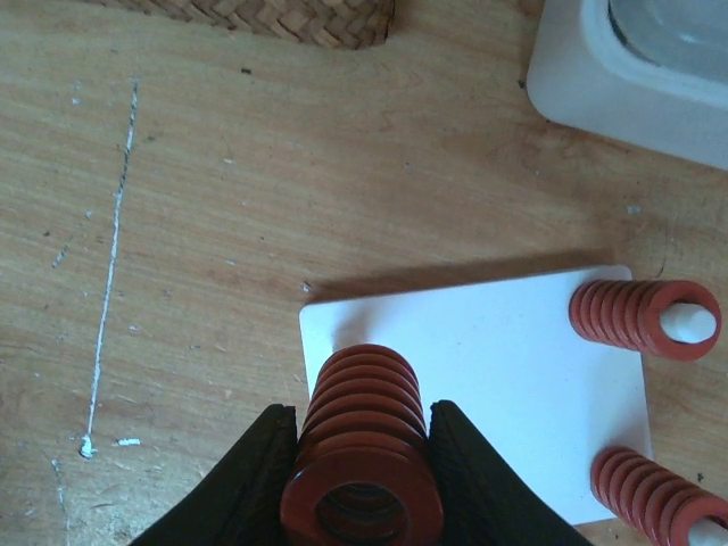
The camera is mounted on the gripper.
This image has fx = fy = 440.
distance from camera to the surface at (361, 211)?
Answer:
21.6 cm
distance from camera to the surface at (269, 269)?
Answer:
21.3 cm
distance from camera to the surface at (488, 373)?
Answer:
20.6 cm
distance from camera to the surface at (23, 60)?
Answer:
20.4 cm
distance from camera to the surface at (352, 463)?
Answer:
7.6 cm
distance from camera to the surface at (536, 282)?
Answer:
20.7 cm
